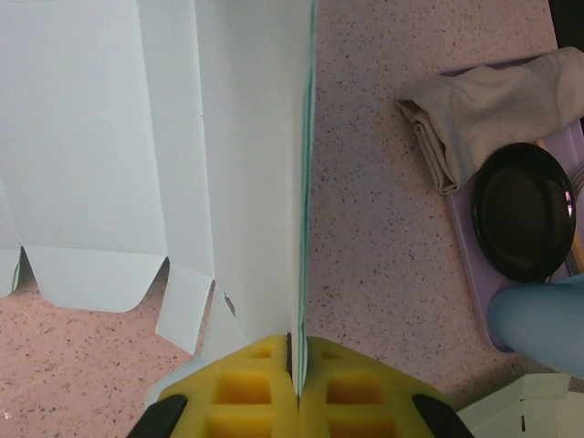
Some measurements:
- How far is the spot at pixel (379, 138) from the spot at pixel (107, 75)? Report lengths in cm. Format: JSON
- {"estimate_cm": 24.5}
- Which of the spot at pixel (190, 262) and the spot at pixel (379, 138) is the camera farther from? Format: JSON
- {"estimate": "spot at pixel (379, 138)"}
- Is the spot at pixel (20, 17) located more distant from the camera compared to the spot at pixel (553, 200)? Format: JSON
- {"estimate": false}
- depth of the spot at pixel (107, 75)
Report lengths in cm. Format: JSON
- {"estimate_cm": 17.8}
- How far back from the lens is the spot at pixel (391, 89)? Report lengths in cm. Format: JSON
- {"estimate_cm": 35.5}
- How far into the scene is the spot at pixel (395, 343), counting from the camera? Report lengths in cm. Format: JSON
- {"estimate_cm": 34.3}
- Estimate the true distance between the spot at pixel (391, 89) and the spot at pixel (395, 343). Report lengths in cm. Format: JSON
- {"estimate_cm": 24.9}
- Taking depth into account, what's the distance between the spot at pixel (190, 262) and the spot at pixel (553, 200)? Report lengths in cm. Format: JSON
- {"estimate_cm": 40.7}
